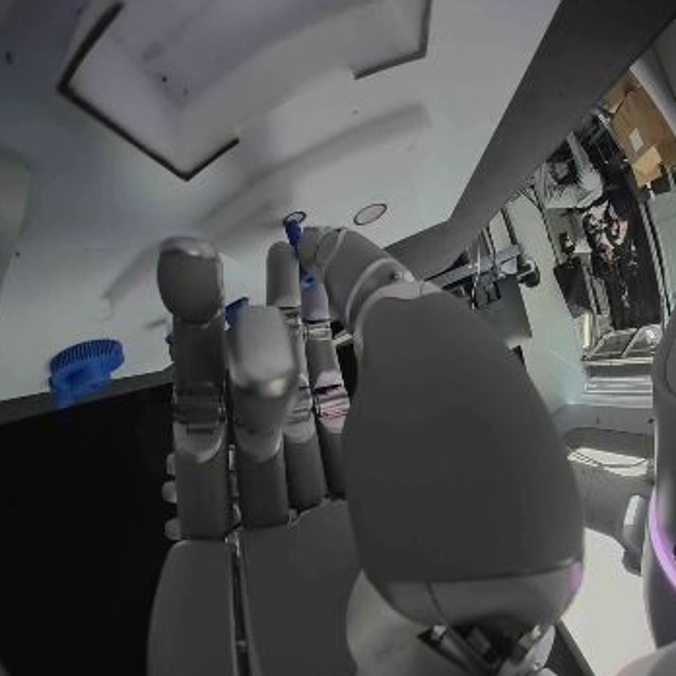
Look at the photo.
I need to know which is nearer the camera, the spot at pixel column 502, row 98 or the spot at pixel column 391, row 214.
The spot at pixel column 502, row 98
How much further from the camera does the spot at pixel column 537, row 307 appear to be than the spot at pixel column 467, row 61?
Roughly 2.490 m
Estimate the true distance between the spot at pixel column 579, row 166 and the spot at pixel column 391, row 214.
Roughly 2.524 m
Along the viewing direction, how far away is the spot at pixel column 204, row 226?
Roughly 0.110 m
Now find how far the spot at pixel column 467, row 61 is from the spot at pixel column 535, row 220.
Roughly 3.395 m
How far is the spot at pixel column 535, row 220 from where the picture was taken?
Roughly 2.389 m
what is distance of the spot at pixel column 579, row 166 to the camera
Roughly 1.380 m
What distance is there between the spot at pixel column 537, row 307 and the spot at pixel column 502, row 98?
Roughly 3.393 m
